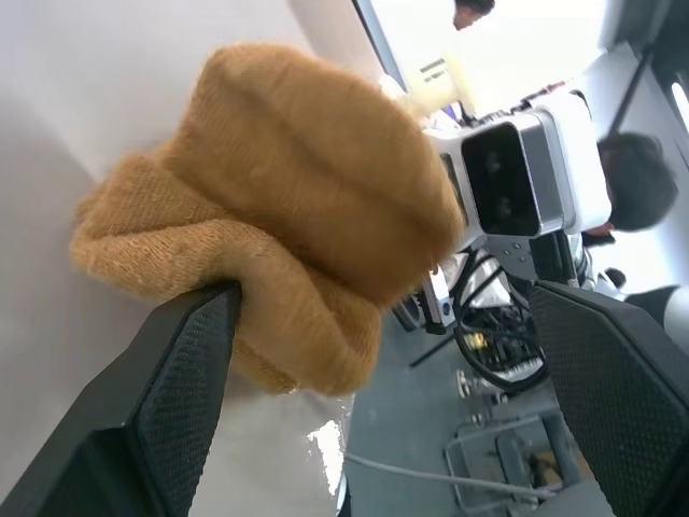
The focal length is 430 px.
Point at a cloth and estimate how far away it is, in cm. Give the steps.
Location: (297, 187)
Edge pixels: (171, 140), (405, 294)
Span in the image = √((405 - 171)² + (294 - 140)²) = 280 px
Real span ≈ 7.5 cm
Depth = focal length × real span / span in the image = 430 × 7.5 / 280 = 11.5 cm
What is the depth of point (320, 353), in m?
0.103
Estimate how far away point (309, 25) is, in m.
0.351
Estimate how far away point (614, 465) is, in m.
0.070
